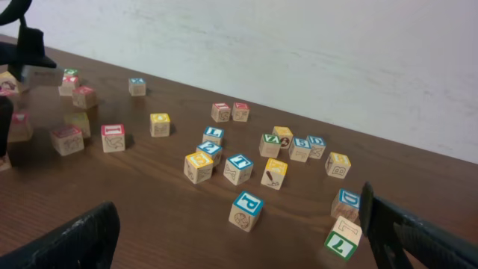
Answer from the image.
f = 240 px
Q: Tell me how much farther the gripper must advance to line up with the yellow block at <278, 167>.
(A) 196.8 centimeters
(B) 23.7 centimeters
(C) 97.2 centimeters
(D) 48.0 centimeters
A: B
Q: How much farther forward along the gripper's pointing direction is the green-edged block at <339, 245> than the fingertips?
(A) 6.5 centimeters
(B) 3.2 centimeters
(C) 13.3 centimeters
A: C
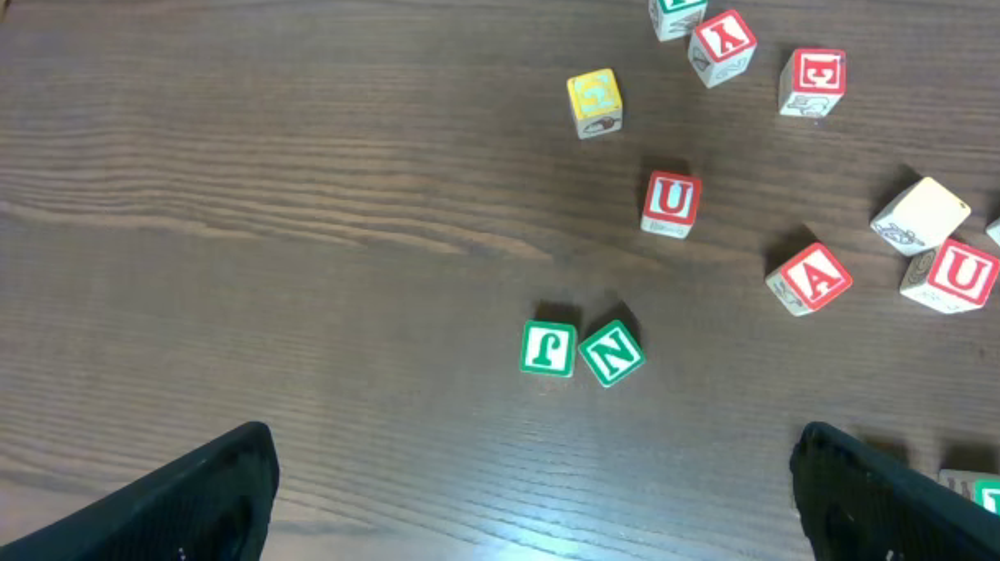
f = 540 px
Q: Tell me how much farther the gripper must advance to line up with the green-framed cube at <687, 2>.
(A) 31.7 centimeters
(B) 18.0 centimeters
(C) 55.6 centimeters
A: A
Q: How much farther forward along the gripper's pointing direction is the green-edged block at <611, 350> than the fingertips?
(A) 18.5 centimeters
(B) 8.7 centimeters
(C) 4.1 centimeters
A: A
